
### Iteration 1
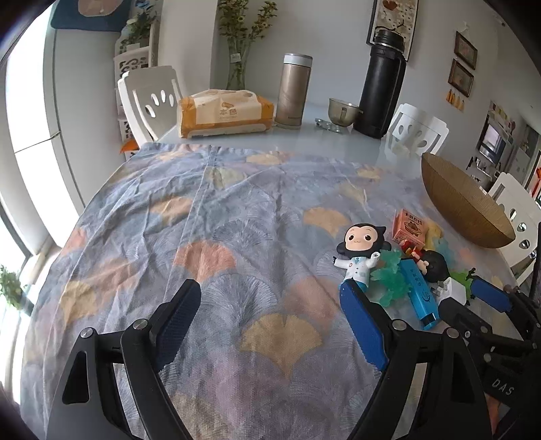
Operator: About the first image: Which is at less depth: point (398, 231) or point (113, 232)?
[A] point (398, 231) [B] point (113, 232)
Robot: B
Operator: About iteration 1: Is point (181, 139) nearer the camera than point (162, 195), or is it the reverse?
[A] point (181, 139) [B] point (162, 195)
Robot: B

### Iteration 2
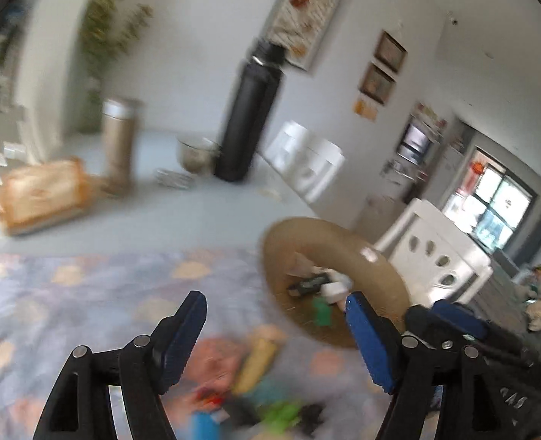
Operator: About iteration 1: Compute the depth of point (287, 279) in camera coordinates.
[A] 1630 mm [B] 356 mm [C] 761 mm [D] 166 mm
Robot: D
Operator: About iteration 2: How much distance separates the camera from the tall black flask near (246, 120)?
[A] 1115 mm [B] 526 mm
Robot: B
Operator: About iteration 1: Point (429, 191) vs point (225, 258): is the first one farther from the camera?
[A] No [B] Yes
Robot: B
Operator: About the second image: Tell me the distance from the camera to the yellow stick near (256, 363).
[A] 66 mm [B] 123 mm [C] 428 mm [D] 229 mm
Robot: D
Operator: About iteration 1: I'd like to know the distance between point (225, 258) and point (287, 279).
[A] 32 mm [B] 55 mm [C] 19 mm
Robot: B
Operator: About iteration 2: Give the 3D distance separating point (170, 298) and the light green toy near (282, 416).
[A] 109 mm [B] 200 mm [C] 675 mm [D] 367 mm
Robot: B
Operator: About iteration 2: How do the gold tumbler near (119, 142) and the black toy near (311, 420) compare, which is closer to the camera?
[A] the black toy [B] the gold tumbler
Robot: A
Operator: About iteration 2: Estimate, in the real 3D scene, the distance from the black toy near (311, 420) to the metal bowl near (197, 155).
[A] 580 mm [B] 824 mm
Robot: A
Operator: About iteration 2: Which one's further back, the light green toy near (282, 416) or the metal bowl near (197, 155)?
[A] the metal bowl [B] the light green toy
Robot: A
